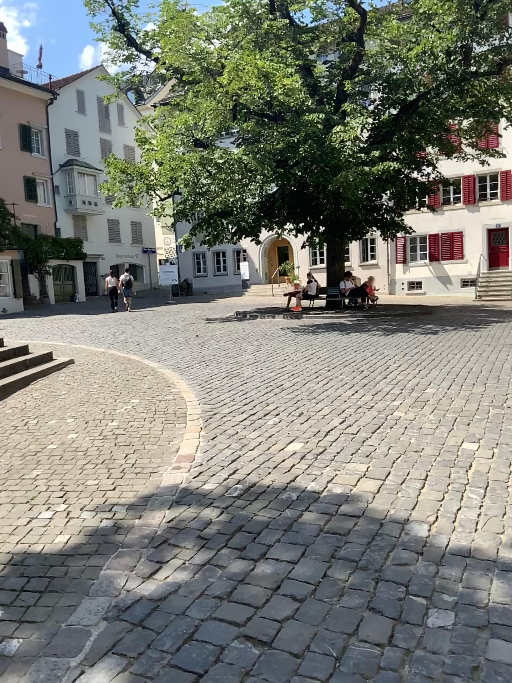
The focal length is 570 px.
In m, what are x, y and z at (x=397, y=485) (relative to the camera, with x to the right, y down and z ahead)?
(0.95, 0.98, 3.82)

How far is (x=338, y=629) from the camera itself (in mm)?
2338

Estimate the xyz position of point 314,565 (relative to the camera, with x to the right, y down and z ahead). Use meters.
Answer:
(0.29, 1.13, 2.84)

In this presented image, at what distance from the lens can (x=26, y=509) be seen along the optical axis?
3699 mm

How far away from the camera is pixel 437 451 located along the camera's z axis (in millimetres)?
4379

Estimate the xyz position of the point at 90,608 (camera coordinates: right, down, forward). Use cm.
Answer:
(-77, 124, 262)

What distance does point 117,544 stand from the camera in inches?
126

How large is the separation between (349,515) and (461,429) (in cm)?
183

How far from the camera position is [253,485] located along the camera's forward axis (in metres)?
3.92

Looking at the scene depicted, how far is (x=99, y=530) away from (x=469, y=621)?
208 centimetres

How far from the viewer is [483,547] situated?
2963 mm

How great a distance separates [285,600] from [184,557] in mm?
691

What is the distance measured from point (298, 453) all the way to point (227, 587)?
6.15 ft

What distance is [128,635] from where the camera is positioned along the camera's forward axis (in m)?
2.41

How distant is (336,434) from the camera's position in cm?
487

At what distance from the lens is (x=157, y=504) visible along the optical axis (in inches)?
145
